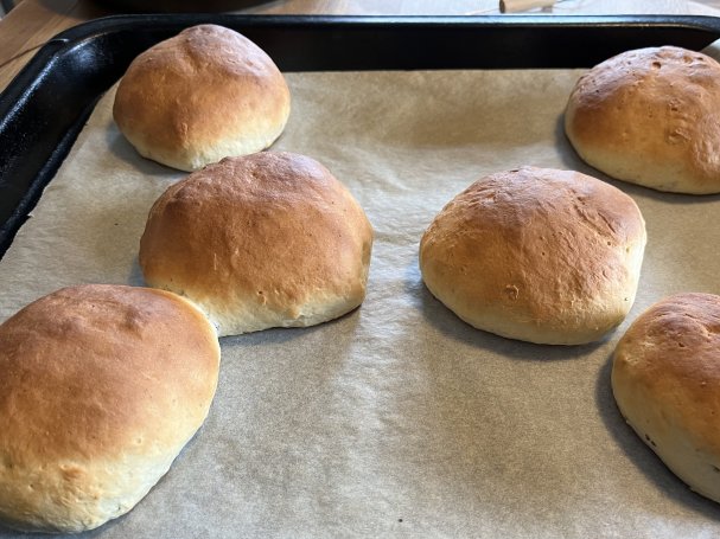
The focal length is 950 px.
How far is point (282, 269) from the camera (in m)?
0.425
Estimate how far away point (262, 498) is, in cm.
37.7
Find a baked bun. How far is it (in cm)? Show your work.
Position in the image: (260, 242)
Opposite edges: (144, 235), (369, 251)
Apparent size = sqrt((369 - 144)^2 + (251 - 235)^2) = 226 px
True size: about 10.3 cm
Depth = focal length * true size / apparent size = 950 * 10.3 / 226 = 43.3 cm
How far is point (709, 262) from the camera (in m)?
0.465
